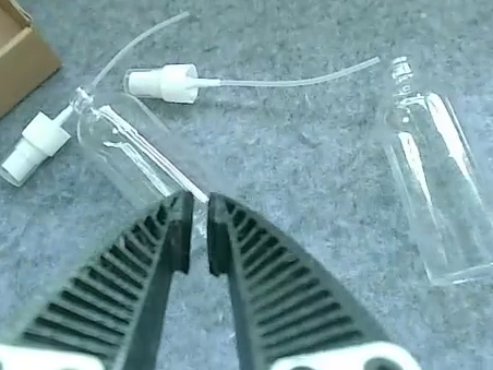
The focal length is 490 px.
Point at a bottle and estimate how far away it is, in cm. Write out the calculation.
Location: (452, 200)
Opposite edges: (400, 56), (478, 278)
Span in pixels = sqrt((478 - 400)**2 + (278 - 56)**2) = 235 px
Real span ~ 12.4 cm
Distance = focal length * real span / span in pixels = 490 * 12.4 / 235 = 25.9 cm
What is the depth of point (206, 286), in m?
0.244
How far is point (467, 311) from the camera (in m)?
0.221
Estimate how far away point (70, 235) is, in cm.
26.9
